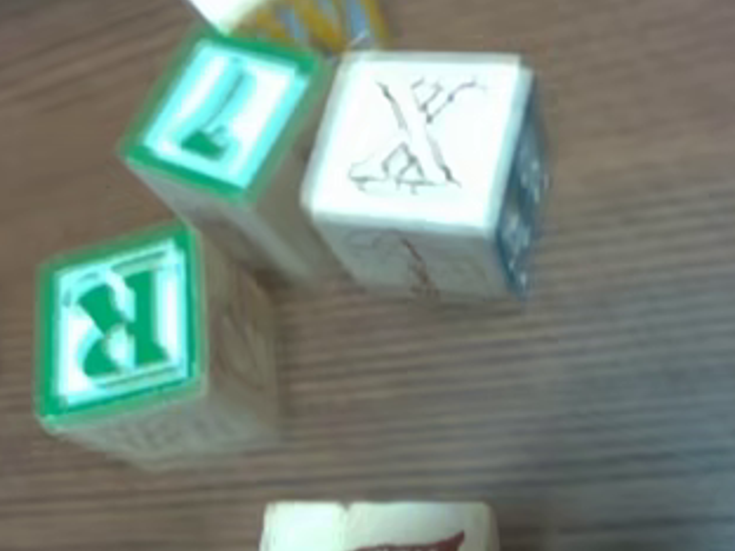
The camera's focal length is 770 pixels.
Question: Reading the objects left to right like words in a sentence, does the cream cube at column 425, row 184 come before or after the green-edged white block at column 159, row 347?
Answer: After

Question: If the green-edged white block at column 159, row 347 and the cream cube at column 425, row 184 were accidentally swapped, on which side of the cream cube at column 425, row 184 would the green-edged white block at column 159, row 347 then be, right or left?
Answer: Right

